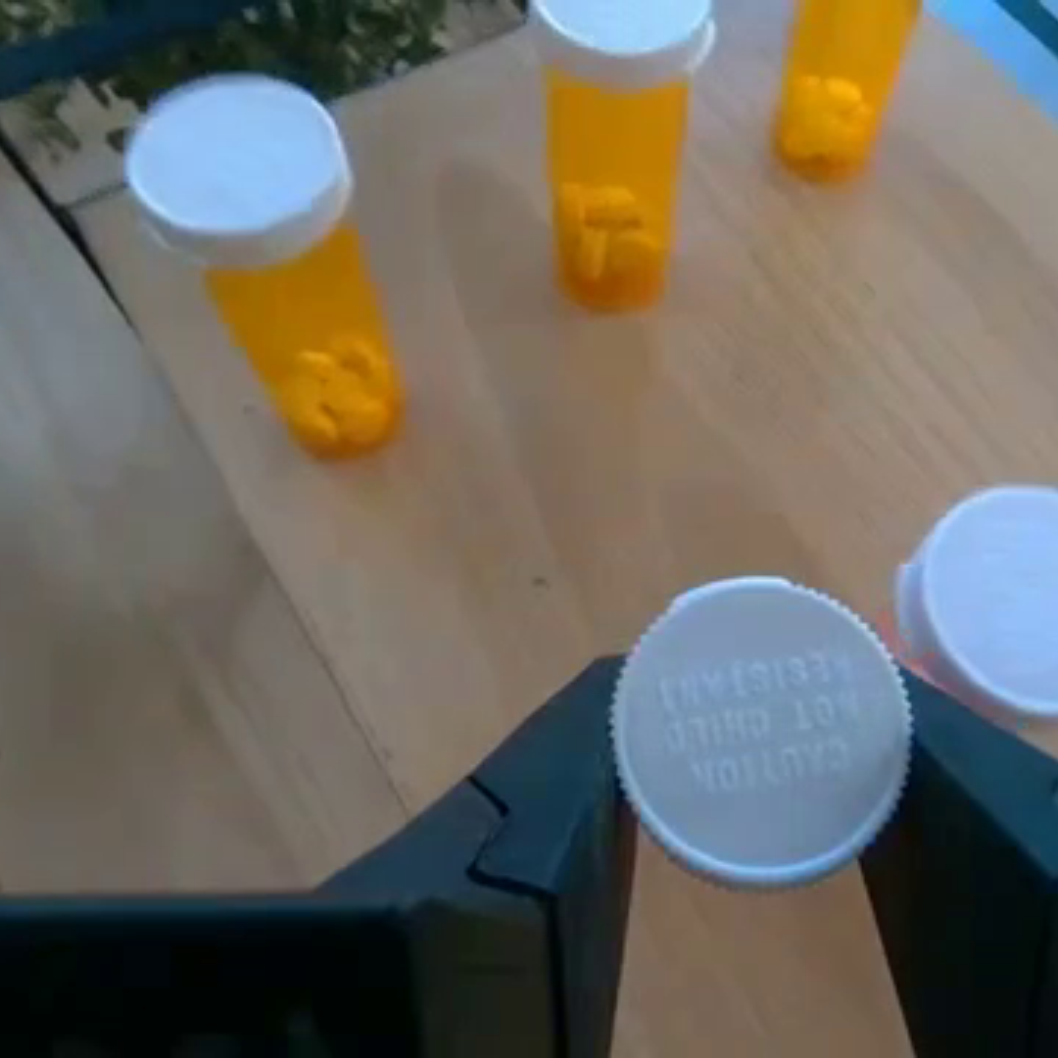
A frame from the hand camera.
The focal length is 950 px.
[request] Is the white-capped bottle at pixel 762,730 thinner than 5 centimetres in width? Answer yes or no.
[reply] Yes.
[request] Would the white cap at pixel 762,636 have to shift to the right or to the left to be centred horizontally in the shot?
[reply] Left.
